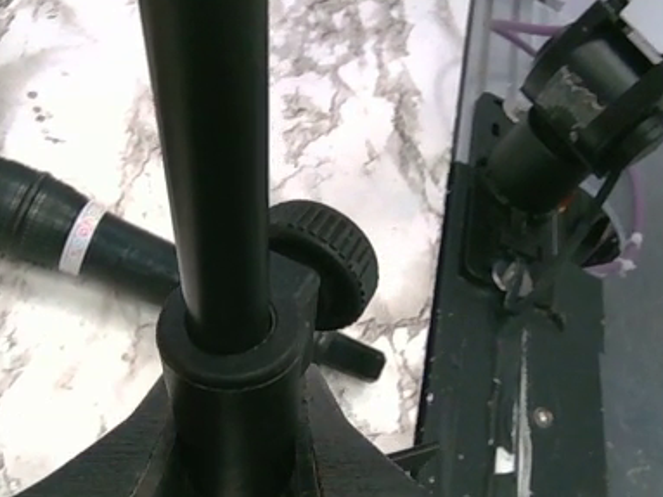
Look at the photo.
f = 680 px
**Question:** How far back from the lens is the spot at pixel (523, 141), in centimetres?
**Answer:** Its depth is about 47.8 cm.

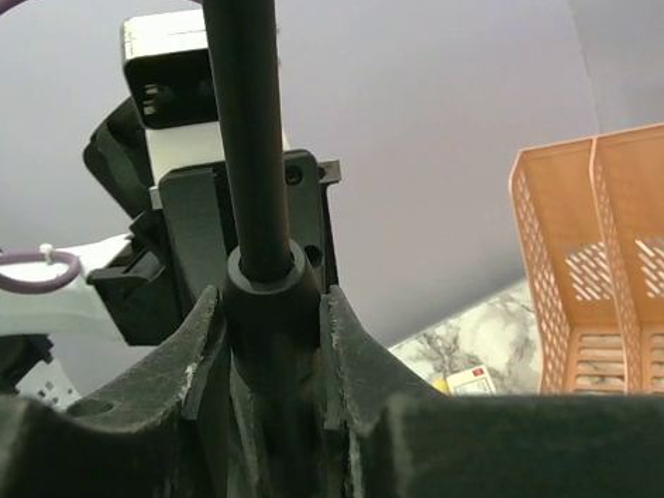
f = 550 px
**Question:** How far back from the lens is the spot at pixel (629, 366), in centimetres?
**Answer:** Its depth is about 60.8 cm.

